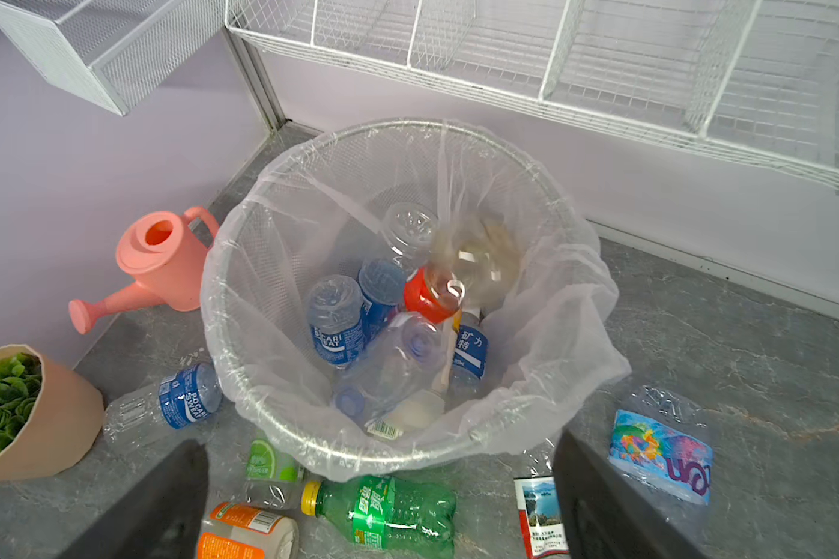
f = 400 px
the colourful label at 671,459 est. width (centimeters): 5.2
the colourful label at 671,459 to the green bottle at 387,513 dist (centimeters): 28.2
the blue-capped bottle at 335,293 real width (centimeters): 5.3
estimated depth of the blue-capped bottle at 335,293 (centimeters): 42.4
